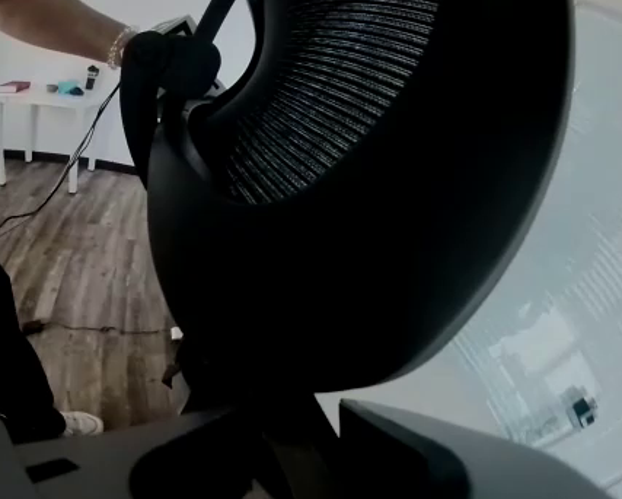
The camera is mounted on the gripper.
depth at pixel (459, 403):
46.6 cm
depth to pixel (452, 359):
54.2 cm
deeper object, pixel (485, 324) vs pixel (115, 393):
Pixel (115, 393)
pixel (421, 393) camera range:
50.4 cm
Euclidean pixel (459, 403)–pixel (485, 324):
24.6 cm
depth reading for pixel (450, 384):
50.7 cm
